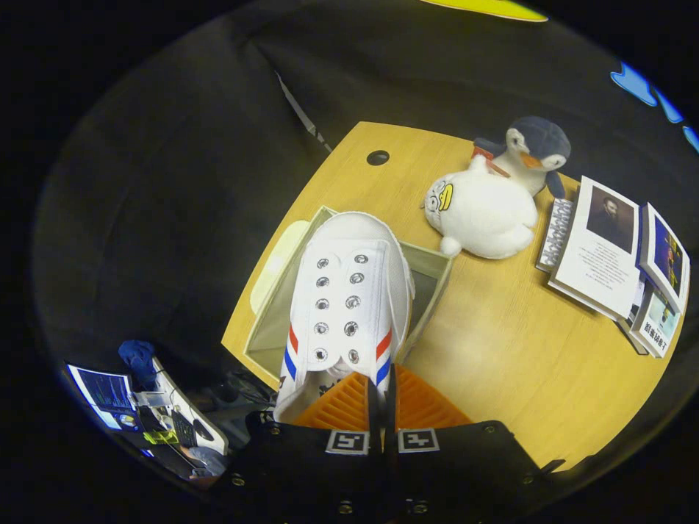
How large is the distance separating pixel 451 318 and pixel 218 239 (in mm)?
818

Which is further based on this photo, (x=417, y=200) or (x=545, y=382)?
(x=417, y=200)

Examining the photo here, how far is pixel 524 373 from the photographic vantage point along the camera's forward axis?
0.286m

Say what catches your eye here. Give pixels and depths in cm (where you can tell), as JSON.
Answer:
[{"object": "white shoe", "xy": [347, 300]}, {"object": "wooden table", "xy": [530, 351], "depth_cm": 29.6}, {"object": "open storage box", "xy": [436, 271]}, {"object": "plush penguin", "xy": [493, 197], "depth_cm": 28.8}]

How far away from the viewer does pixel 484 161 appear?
0.313 meters

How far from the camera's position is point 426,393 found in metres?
0.095

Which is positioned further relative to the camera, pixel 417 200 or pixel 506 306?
pixel 417 200

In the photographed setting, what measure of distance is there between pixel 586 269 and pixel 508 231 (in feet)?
0.485

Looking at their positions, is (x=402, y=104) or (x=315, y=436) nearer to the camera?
(x=315, y=436)

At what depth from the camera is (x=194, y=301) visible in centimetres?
81.9

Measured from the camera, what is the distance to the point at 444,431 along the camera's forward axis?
0.189 feet

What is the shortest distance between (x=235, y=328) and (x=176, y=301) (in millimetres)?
454

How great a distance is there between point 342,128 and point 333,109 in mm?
96

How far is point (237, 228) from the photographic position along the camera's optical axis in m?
0.847

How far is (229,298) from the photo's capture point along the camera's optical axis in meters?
0.969

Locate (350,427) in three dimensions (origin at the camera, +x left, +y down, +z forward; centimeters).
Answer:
(0.2, 7.5, 7.5)

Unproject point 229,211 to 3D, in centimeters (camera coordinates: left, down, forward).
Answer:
(44.0, -21.2, 78.6)

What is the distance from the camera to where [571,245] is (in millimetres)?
251
